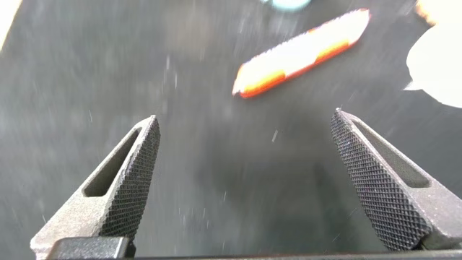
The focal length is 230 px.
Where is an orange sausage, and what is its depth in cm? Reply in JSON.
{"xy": [303, 53], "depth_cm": 23.6}
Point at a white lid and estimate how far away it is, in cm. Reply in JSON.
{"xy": [440, 61], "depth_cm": 25.3}
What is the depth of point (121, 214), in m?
0.08
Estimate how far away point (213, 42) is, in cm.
27.8
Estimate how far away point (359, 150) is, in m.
0.10
